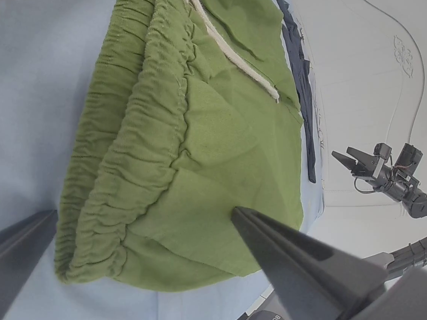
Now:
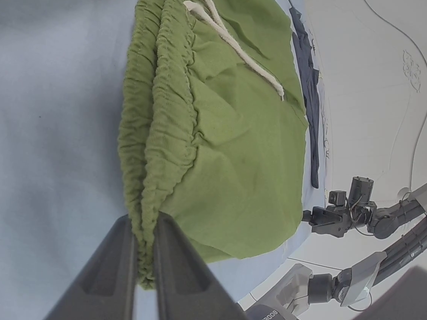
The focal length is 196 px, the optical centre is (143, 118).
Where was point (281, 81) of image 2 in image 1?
[275, 83]
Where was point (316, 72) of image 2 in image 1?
[307, 62]
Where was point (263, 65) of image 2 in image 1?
[257, 74]
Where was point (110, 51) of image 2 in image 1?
[68, 95]
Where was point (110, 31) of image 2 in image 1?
[68, 68]
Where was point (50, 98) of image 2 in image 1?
out of view
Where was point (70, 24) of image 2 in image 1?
[14, 69]
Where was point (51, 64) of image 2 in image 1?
out of view
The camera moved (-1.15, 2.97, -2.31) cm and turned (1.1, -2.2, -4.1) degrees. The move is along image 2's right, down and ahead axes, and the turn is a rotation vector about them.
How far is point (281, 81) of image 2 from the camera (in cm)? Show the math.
Same point in image 1: (275, 83)
Lens distortion: too large to triangulate
Estimated depth ≈ 24.7 cm
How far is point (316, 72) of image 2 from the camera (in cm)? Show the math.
Same point in image 1: (307, 62)
Lens distortion: too large to triangulate
Estimated depth ≈ 67.8 cm
